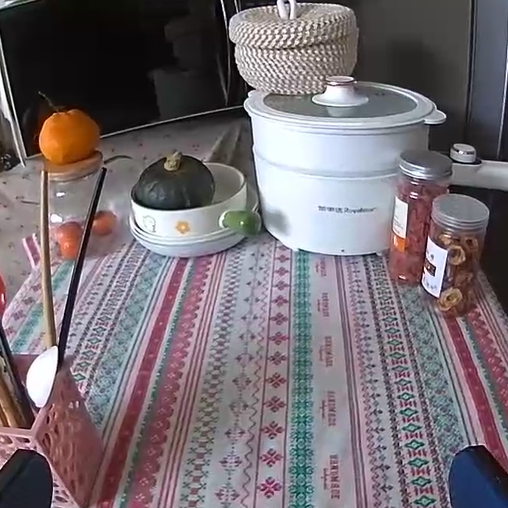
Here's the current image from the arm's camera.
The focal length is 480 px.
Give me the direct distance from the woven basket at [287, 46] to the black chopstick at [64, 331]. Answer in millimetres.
403
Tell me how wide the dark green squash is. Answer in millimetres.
97
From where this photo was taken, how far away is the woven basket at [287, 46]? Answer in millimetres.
483
